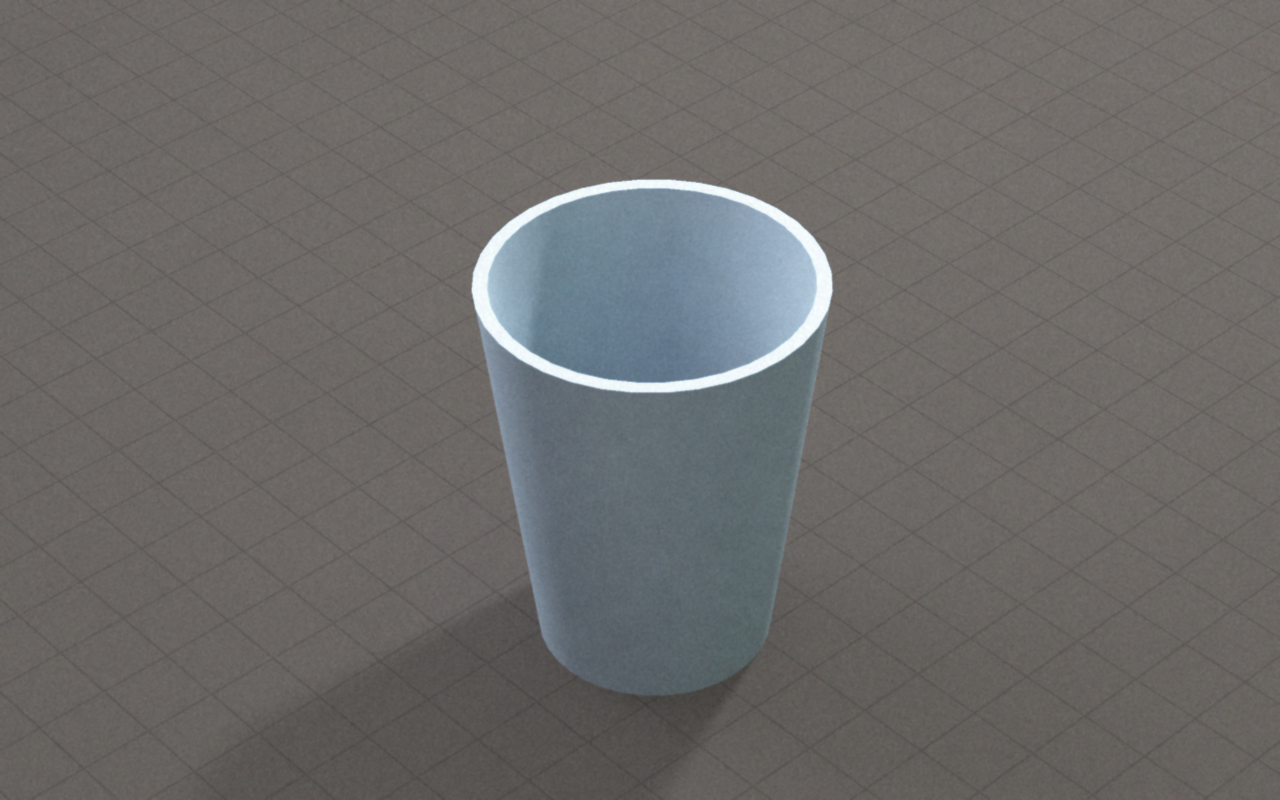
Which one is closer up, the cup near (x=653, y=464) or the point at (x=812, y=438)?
The closer one is the cup near (x=653, y=464).

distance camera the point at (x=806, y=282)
Depth: 64.0 centimeters.

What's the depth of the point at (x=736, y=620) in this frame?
Somewhere near 65.9 centimeters.

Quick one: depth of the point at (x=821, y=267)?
63.4 centimeters or so.

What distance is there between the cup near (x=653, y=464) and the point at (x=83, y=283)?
That's roughly 22.9 centimeters.

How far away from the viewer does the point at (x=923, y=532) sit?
Its depth is about 70.9 centimeters.

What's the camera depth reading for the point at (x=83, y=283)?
The camera is 78.8 centimeters from the point at (x=83, y=283).

